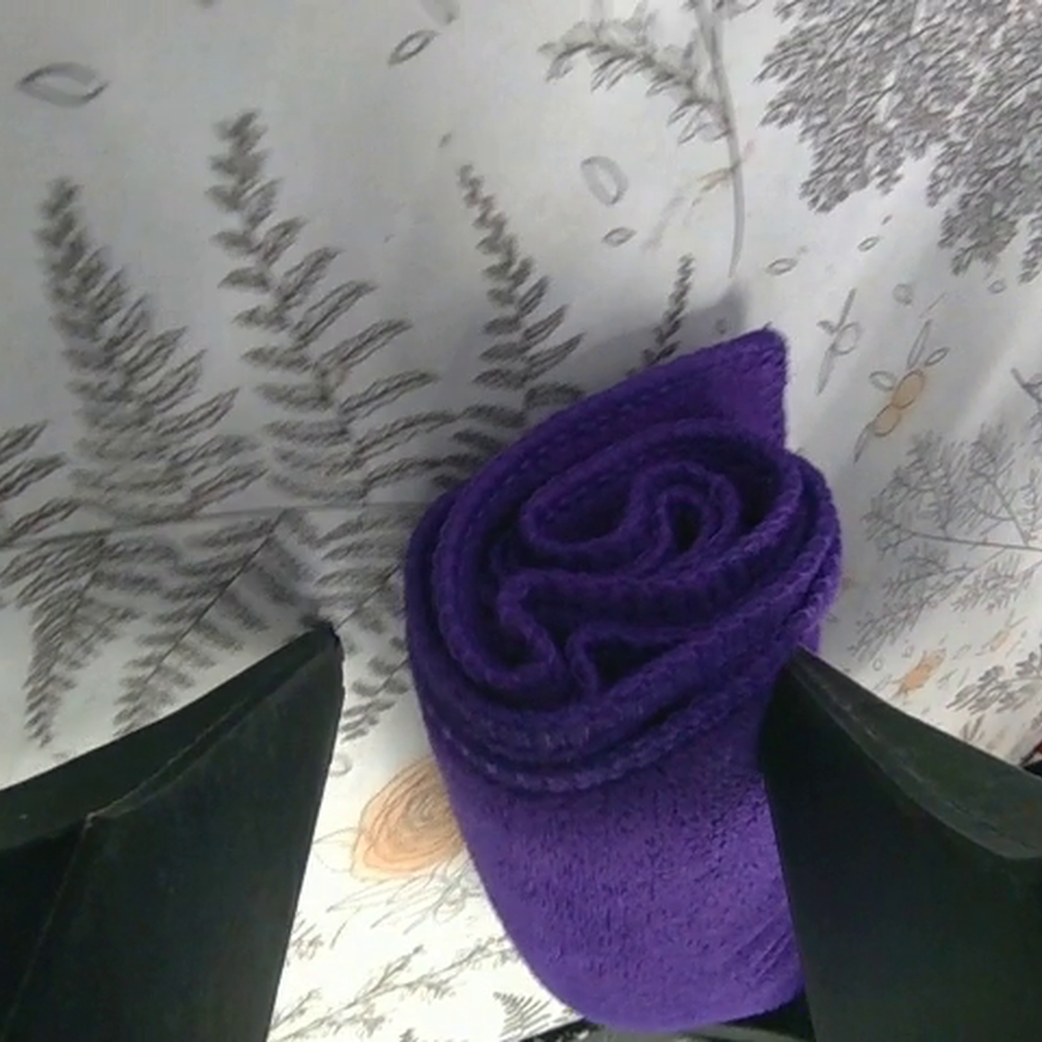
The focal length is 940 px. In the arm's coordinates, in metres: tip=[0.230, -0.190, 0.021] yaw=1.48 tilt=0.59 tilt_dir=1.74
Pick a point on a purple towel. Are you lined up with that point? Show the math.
Purple towel: pixel (621, 565)
Spot straight below the gripper: (543, 652)
Offset right in the picture ≈ 0.009 m
Offset up in the picture ≈ 0.020 m
Picture right, in the arm's axes = (cos(yaw), sin(yaw)) = (cos(1.48), sin(1.48)) = (0.091, 0.996)
Picture up, in the arm's axes = (-sin(yaw), cos(yaw)) = (-0.996, 0.091)
Move = offset right × picture right + offset up × picture up = 0.009 × (0.091, 0.996) + 0.020 × (-0.996, 0.091) = (-0.019, 0.011) m
Target = tip + move = (0.230, -0.190) + (-0.019, 0.011) = (0.211, -0.179) m
Distance to move = √((-0.019)² + 0.011²) = 0.022 m
Lined up (within 0.02 m)? 0.022 ≥ 0.02, so no
